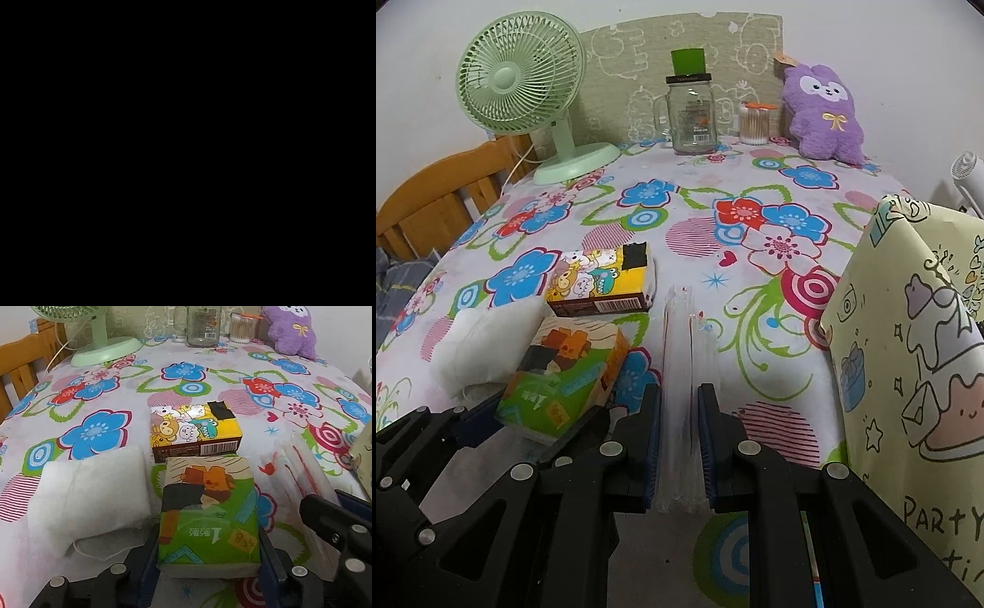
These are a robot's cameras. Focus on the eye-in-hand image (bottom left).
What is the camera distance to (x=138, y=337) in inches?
20.44

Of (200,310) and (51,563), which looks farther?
(200,310)

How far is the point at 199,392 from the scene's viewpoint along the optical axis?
0.26m

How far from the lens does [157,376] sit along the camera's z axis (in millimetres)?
305

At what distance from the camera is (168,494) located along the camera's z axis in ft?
0.38

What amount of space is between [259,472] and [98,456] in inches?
5.09

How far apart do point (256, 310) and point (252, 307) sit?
1.4 centimetres

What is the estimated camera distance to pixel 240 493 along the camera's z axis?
115mm

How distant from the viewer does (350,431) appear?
0.21 m

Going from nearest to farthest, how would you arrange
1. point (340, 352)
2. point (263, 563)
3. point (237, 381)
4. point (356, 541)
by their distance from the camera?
point (356, 541)
point (263, 563)
point (237, 381)
point (340, 352)

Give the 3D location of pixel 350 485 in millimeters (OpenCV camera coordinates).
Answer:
(148, 23, 149)

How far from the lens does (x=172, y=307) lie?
47.0cm

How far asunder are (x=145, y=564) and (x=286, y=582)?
58mm

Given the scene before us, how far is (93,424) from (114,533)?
137 millimetres

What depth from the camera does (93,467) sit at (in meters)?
0.14

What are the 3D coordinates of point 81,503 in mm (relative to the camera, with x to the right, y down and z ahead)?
(-65, 27, 117)

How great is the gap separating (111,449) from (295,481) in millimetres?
157

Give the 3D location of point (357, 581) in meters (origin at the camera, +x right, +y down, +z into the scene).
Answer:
(0.048, 0.035, 0.038)

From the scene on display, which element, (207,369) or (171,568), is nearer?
(171,568)

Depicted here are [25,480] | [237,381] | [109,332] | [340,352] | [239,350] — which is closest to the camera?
[25,480]

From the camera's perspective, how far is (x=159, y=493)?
0.502ft

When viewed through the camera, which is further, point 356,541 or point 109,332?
point 109,332

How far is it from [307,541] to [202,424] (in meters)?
0.12
